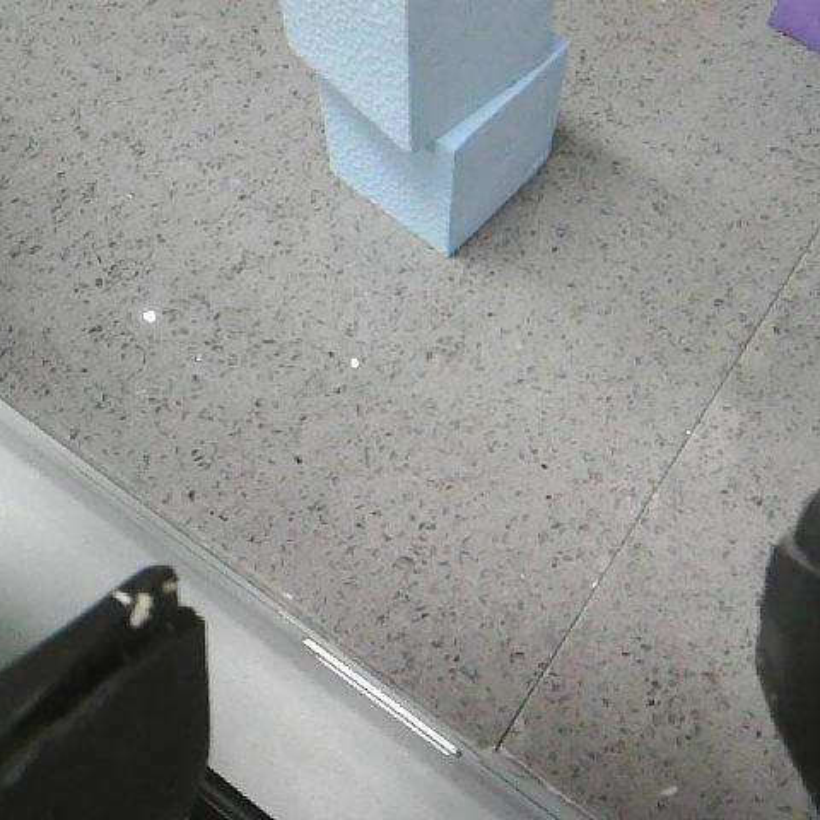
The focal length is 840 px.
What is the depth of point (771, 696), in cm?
11.2
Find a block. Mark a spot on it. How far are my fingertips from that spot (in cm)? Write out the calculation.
Where the fingertips would meet: pixel (480, 621), depth ≈ 11.7 cm
Block: pixel (443, 188), depth ≈ 27.7 cm
Forward = object depth - fingertip depth = 27.7 - 11.7 = 16.0 cm
Right of the fingertips ≈ -0.8 cm
Down from the fingertips ≈ -9.8 cm
Distance = √(forward² + right² + down²) = √(16.0² + (-0.8)² + (-9.8)²) = 18.8 cm
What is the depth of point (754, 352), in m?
0.301
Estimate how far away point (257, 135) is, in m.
0.329
